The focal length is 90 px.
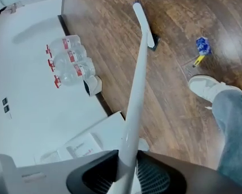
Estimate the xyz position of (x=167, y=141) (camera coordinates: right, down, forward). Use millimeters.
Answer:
(411, 383, 627)

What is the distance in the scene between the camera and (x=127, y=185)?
0.063 meters

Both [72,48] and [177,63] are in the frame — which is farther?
[72,48]

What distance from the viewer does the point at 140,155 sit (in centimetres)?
7.9

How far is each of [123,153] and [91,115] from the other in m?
1.162

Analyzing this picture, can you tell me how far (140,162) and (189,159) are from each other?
0.828m

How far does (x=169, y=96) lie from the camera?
18.92 inches

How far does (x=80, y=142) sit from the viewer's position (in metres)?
0.783

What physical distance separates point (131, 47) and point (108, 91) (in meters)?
0.652

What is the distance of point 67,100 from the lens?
42.03 inches

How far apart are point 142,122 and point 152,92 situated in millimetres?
376

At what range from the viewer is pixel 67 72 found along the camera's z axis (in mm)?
977

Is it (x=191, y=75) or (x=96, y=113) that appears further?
(x=96, y=113)

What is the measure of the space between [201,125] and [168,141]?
34.4 centimetres

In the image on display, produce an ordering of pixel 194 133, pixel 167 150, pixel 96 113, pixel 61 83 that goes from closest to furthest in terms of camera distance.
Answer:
pixel 194 133
pixel 167 150
pixel 61 83
pixel 96 113

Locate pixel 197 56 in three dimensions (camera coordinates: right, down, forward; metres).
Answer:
(0.332, -0.193, 0.285)

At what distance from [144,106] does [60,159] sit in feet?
3.465

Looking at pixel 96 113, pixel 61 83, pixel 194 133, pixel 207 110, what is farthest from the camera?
pixel 96 113

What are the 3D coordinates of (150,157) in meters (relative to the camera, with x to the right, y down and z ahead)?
(0.028, 0.060, 0.068)

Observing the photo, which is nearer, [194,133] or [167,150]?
[194,133]

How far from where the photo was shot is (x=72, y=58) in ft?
3.430

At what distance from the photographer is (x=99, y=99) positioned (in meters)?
1.274

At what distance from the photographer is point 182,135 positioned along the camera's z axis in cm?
49.0
